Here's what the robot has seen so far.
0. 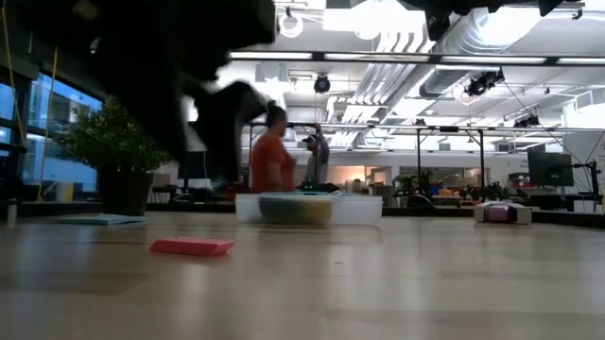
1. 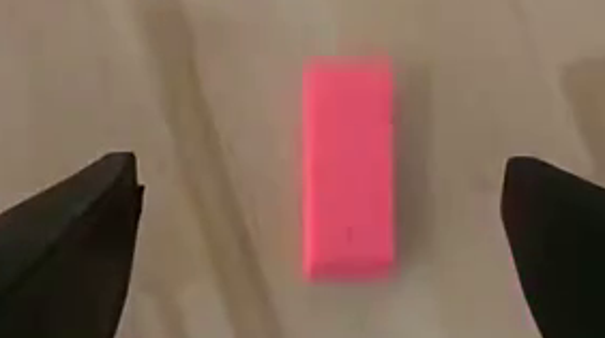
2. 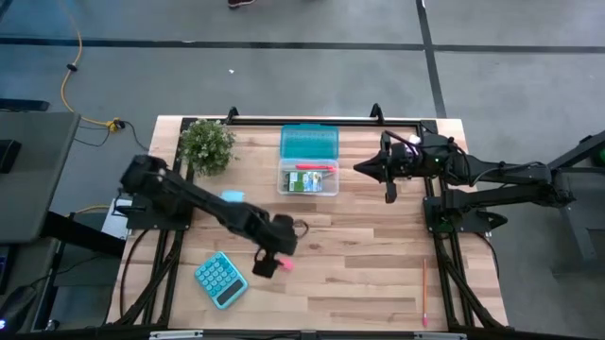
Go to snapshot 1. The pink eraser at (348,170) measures 0.9 inches across.
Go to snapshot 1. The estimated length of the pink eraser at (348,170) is 2.1 inches.
